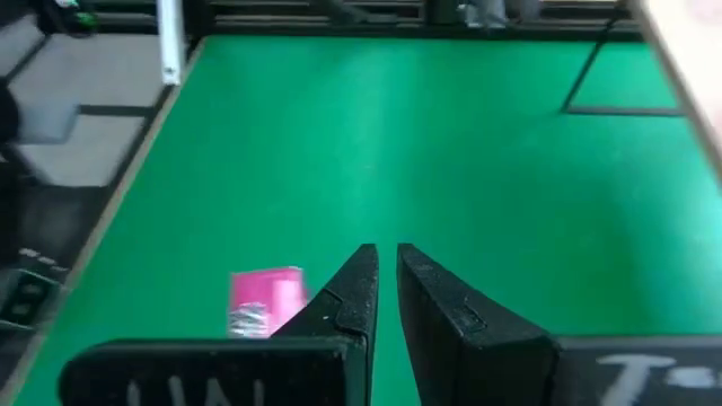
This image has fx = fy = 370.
(1) Give me the range from the camera to the surface at [652, 34]. Measure in m. A rough figure will do. Answer in a sentence.
Solution: In this image, the depth of the surface at [652, 34] is roughly 0.28 metres.
(2) depth of the surface at [295, 276]
Measure in m. A rough figure will do. Answer in a sentence.
Solution: From the viewpoint of this photo, the surface at [295, 276] is 0.22 metres away.
(3) The surface at [469, 123] is how far from the camera? Measure in m. A rough figure will do. Answer in a sentence.
Solution: The surface at [469, 123] is at a depth of 0.43 metres.
(4) Where along the depth axis is the surface at [581, 123], counting from the camera? Measure in m. A rough figure will do. Answer in a sentence.
Solution: Relative to the camera, the surface at [581, 123] sits at a depth of 0.42 metres.
(5) what depth is the surface at [134, 120] at
Measure in m. A rough figure will do. Answer in a sentence.
Solution: From the viewpoint of this photo, the surface at [134, 120] is 0.48 metres away.
(6) How far off is the surface at [486, 181] from whoever took this picture? Measure in m. A rough figure will do. Answer in a sentence.
Solution: The surface at [486, 181] lies at roughly 0.39 metres from the camera.
(7) Find the distance between the surface at [108, 262] and the camera. Measure in m. A rough figure will do. Answer in a sentence.
Solution: The scene depth at the surface at [108, 262] is 0.36 metres.
(8) If you measured straight from the surface at [134, 120] to the surface at [486, 181] with a ruler, what would you get? Measure in m. A rough figure will do. Answer in a sentence.
Solution: The distance of the surface at [134, 120] from the surface at [486, 181] is about 0.45 metres.
